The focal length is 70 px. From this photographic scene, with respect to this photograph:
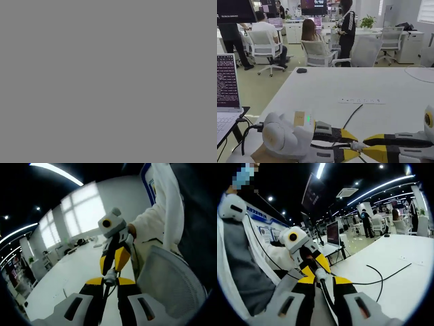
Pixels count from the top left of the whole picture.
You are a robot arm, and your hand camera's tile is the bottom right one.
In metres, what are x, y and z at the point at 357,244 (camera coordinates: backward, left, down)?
(-2.968, -1.388, -0.022)

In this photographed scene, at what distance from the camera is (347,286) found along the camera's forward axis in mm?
75

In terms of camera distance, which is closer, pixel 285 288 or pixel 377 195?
pixel 285 288

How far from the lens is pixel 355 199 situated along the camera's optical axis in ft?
12.59

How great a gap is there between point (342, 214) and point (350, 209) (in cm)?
91.0

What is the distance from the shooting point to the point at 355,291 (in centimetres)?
6.3

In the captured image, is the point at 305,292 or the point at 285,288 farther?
the point at 285,288

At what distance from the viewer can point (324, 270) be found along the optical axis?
136 mm

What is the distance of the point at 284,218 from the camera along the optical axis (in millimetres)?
3425

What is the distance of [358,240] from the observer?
128.77 inches

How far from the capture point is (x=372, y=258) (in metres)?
0.51

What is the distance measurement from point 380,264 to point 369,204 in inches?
257.90

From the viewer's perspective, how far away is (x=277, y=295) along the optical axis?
0.16 metres

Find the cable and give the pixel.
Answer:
[382,280]

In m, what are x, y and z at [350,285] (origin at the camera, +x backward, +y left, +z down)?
(-0.077, -0.031, 0.052)

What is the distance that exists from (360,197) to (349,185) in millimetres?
2129

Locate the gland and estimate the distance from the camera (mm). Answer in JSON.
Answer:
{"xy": [320, 273], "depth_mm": 129}

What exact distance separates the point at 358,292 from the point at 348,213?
608.3 cm

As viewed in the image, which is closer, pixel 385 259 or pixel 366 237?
pixel 385 259
